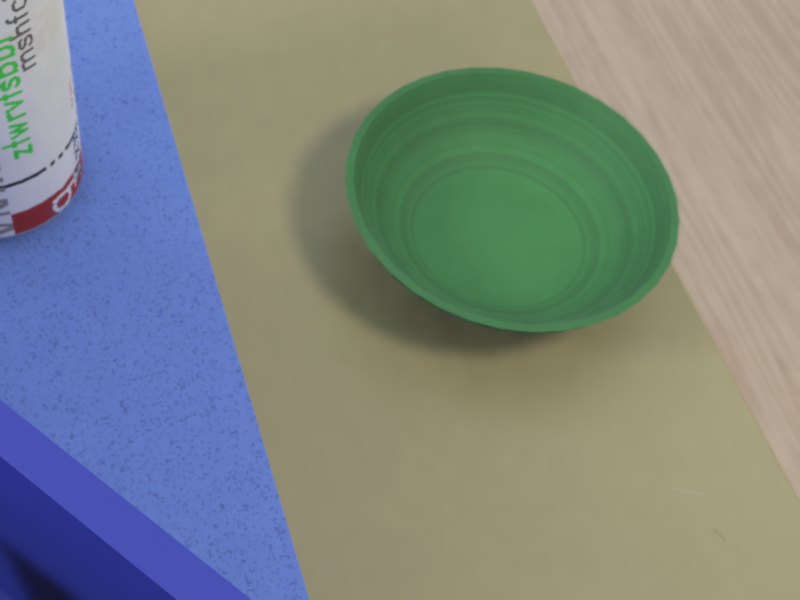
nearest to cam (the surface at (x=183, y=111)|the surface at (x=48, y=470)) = The surface at (x=48, y=470)
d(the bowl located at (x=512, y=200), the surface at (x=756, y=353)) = 82.1 cm
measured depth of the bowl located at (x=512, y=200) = 45.9 cm
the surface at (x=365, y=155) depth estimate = 43.2 cm
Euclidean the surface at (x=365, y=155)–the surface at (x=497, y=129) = 6.4 cm
